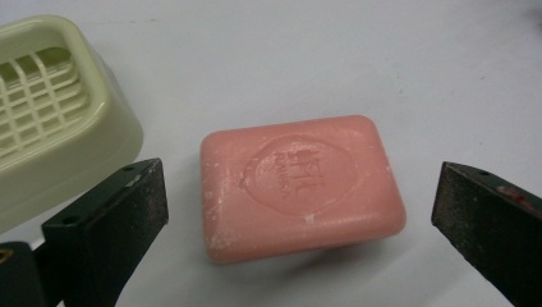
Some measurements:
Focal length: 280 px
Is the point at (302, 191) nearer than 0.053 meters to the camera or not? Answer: no
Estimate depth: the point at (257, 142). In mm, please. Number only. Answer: 111
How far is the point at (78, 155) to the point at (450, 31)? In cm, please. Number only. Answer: 23.1
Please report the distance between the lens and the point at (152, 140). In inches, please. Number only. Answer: 5.7
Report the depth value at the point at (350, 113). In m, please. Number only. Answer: 0.155
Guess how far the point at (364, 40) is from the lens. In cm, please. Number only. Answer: 18.2
